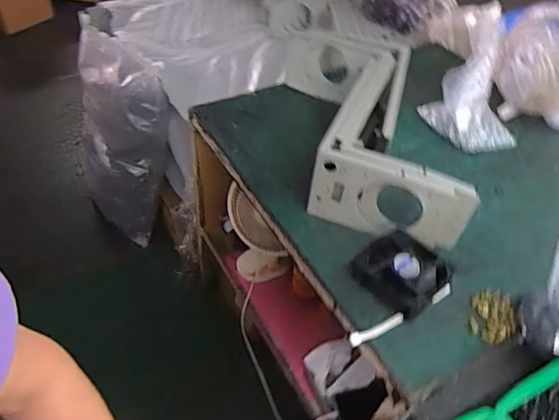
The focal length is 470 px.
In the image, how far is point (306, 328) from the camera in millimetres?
1217

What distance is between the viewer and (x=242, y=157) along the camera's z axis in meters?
0.979

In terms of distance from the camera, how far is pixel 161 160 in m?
1.625

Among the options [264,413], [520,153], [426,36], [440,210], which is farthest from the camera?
[426,36]

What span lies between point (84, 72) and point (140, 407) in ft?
3.797

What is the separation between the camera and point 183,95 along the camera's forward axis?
1591mm

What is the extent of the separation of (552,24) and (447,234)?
1.917ft

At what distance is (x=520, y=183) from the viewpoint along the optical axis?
110.8 centimetres

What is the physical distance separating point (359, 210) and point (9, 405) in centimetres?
61.2

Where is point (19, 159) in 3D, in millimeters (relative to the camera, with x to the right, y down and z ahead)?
(-1209, -233, 2133)

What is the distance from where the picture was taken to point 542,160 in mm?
1137

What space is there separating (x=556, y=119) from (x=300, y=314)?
0.792 m

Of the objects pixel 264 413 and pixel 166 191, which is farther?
pixel 166 191

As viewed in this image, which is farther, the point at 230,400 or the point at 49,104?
the point at 49,104

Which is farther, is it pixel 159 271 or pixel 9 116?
pixel 9 116

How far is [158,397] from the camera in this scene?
1.485m

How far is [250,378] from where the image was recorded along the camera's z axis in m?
1.486

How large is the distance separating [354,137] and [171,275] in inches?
44.15

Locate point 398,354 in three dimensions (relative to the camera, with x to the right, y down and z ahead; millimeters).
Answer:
(180, 219, 708)

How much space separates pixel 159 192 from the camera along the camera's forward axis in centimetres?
173.0

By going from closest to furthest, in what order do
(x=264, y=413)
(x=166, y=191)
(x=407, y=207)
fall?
(x=407, y=207)
(x=264, y=413)
(x=166, y=191)

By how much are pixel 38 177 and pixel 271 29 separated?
1296mm

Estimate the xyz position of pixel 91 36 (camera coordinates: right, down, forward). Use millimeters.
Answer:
(-640, -589, 1573)
